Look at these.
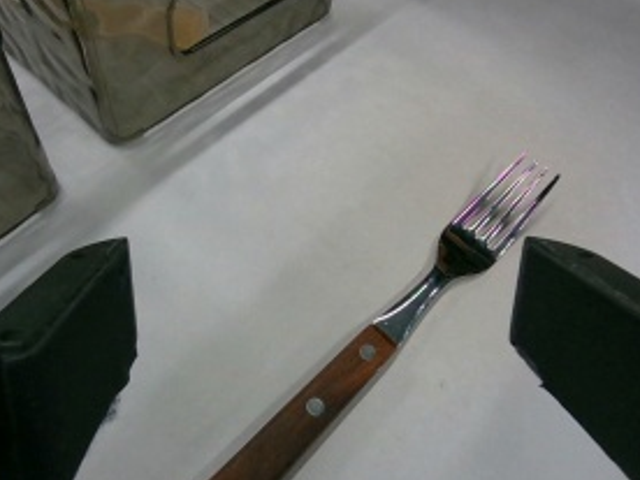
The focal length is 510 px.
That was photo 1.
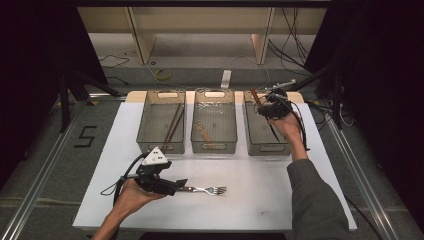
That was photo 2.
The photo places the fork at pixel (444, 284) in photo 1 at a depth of 20.7 centimetres.
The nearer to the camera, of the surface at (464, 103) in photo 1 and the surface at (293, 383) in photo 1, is the surface at (293, 383) in photo 1.
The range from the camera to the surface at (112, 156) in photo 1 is 21.2 centimetres.
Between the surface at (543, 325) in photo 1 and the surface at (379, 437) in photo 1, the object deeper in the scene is the surface at (379, 437) in photo 1.
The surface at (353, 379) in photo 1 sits 17.3 centimetres from the camera.
